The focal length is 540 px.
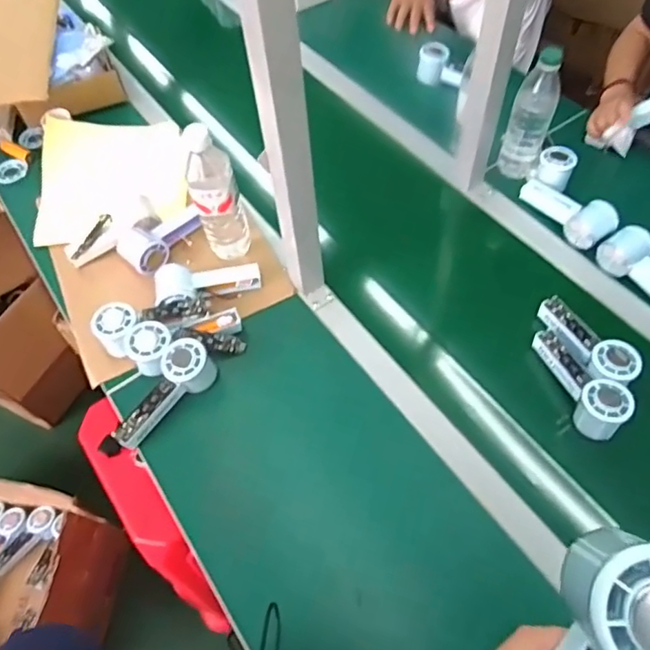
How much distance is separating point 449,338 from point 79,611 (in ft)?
3.075

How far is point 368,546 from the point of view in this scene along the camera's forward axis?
26.19 inches

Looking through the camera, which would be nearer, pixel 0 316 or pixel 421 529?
pixel 421 529

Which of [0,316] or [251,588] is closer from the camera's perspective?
[251,588]

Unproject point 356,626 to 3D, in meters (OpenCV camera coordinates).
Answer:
(0.036, 0.346, 0.637)

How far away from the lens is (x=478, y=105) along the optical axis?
0.751 metres

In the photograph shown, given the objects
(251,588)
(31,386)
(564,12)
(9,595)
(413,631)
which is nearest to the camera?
(413,631)

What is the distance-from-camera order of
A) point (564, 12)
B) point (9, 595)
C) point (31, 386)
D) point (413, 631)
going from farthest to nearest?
1. point (564, 12)
2. point (31, 386)
3. point (9, 595)
4. point (413, 631)

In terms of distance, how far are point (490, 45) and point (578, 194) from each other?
0.358 m

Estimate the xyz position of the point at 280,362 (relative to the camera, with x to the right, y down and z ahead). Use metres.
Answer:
(-0.060, 0.051, 0.746)

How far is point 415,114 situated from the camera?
41.44 inches

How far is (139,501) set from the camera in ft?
2.861

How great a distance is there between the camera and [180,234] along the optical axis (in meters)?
0.844

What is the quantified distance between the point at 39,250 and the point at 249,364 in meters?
0.409

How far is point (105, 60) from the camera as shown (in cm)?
100.6

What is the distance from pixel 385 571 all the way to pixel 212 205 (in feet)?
1.690

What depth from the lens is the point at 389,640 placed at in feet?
2.025

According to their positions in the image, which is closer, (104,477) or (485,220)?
(104,477)

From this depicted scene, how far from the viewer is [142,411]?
0.689 m

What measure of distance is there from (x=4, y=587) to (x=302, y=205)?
3.484 ft

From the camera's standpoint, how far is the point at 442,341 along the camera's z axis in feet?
3.941

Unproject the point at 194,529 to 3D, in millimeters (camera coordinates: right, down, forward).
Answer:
(-163, 256, 696)

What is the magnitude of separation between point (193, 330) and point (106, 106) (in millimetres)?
565
